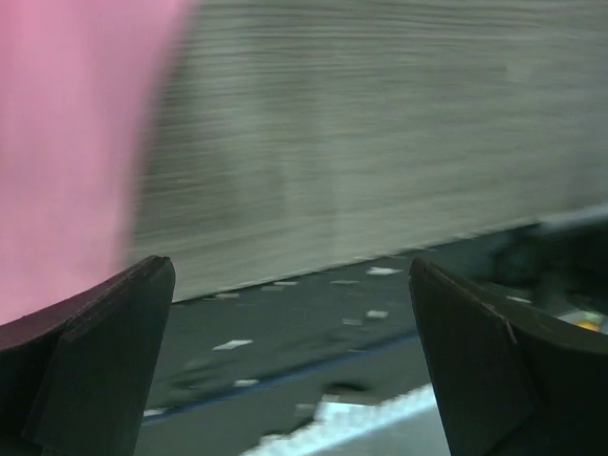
Check which of the spot at x=569, y=392 and the spot at x=434, y=448 is farther from the camera.
spot at x=434, y=448
Is the spot at x=147, y=85 more distant from the camera than 30 centimeters?
No
What distance separates the spot at x=522, y=239 from the camera (centimeters)? Leave out the unit.
27.2
